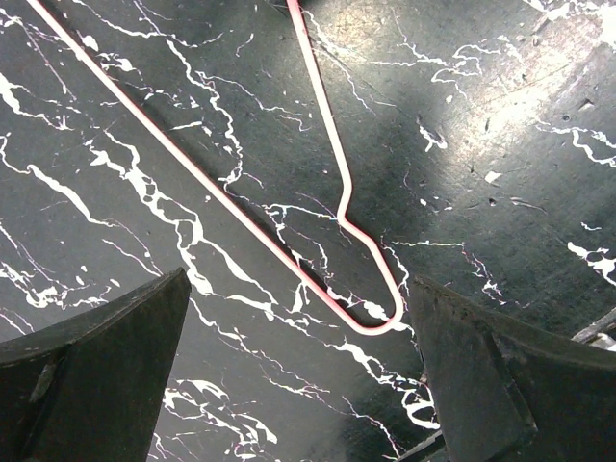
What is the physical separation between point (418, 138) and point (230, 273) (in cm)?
13.4

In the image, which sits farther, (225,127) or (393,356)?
(393,356)

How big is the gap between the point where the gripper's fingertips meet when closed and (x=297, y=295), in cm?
8.4

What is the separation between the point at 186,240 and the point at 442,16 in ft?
0.587

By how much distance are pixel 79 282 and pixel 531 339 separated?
27.5cm

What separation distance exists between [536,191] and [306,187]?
0.114 meters

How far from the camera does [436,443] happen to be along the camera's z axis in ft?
0.827

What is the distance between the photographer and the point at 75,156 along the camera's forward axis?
0.226 meters

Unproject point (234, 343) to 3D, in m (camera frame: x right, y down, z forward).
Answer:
(-0.045, 0.074, 0.255)

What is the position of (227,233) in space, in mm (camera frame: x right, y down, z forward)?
(-44, 0, 225)

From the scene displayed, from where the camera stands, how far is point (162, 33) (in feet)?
0.622

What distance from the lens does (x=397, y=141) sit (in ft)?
0.610

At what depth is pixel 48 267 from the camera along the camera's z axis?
0.865 feet

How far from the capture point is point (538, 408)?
0.067 meters

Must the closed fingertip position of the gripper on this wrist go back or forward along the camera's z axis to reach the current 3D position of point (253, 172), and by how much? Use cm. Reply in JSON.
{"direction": "forward", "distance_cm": 5.8}

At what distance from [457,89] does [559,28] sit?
44 mm

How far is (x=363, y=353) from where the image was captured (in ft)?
0.778

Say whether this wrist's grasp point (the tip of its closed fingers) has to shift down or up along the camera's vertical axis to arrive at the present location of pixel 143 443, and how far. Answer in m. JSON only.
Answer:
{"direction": "down", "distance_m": 0.043}

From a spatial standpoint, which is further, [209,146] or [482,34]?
[209,146]

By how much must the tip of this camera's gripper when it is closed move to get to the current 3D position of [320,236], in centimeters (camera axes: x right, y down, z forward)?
(1.3, -1.7, 6.4)

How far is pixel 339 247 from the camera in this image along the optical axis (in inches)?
8.41

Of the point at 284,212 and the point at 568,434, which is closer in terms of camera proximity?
the point at 568,434

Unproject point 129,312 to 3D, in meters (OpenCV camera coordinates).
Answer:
(-0.046, 0.021, 0.100)

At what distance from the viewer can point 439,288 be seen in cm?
12.2

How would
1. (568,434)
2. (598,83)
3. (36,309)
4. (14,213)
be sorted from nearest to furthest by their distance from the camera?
1. (568,434)
2. (598,83)
3. (14,213)
4. (36,309)

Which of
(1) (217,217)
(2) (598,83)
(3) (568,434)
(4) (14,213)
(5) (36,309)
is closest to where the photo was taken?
(3) (568,434)

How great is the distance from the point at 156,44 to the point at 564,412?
0.217 m
